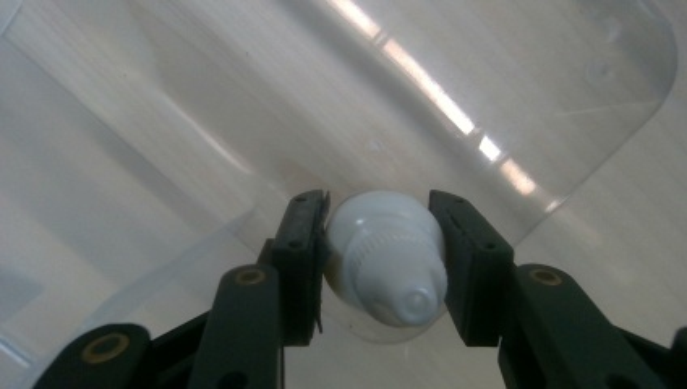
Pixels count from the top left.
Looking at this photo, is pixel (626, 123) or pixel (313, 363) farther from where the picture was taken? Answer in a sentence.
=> Ranking pixel (626, 123) and pixel (313, 363) by depth, the farther comes out as pixel (313, 363).
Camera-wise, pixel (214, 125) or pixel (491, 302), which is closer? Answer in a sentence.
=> Of pixel (214, 125) and pixel (491, 302), nearest the camera position is pixel (491, 302).
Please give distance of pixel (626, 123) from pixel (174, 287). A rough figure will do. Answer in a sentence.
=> Pixel (174, 287) lies at a distance from pixel (626, 123) of about 21 centimeters.
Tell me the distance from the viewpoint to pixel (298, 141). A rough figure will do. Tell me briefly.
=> The scene depth at pixel (298, 141) is 15 centimeters.
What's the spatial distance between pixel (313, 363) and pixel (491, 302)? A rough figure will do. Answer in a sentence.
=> Measured in 3D, the distance from pixel (313, 363) to pixel (491, 302) is 12 centimeters.
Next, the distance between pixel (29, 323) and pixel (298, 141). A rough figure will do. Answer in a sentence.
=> Measured in 3D, the distance from pixel (29, 323) to pixel (298, 141) is 16 centimeters.
